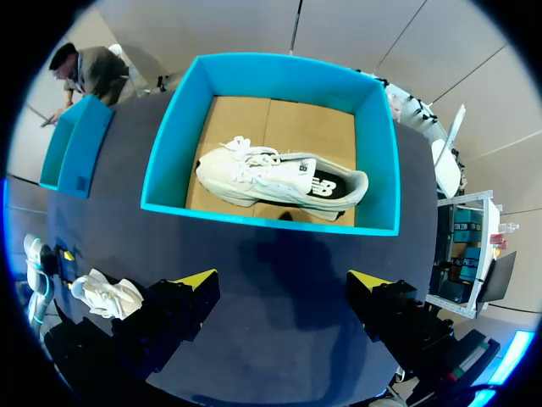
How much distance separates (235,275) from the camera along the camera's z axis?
1.076 feet

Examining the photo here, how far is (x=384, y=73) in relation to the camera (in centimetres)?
116.6

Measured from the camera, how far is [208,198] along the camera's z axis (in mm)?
333

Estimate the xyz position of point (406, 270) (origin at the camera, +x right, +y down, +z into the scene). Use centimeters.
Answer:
(32.1, 16.3, 36.4)

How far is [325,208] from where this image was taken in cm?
27.3

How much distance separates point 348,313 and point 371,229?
0.248 meters

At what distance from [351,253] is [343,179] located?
16.4 cm

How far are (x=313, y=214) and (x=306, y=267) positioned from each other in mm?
108

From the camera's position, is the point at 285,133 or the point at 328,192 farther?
the point at 285,133

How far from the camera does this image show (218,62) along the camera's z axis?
24.3 cm

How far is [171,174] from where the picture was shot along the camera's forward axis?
0.256 metres

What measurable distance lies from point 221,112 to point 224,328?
48.7 cm

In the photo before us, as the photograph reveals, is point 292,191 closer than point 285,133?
Yes

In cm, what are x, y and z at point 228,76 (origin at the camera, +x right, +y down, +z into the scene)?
(-11.6, -27.8, 28.9)

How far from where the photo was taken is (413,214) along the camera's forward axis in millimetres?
380

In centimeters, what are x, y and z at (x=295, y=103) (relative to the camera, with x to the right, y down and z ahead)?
(3.1, -24.8, 37.1)

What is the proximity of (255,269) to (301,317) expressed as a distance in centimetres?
14.8

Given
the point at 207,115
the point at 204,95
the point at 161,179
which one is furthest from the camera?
the point at 207,115

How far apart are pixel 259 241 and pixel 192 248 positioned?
14.1 cm

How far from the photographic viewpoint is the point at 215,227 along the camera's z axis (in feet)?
1.096

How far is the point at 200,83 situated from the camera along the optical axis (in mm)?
266

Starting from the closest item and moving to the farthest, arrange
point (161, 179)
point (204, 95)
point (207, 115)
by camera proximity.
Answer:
point (161, 179), point (204, 95), point (207, 115)

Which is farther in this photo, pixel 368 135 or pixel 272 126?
pixel 272 126
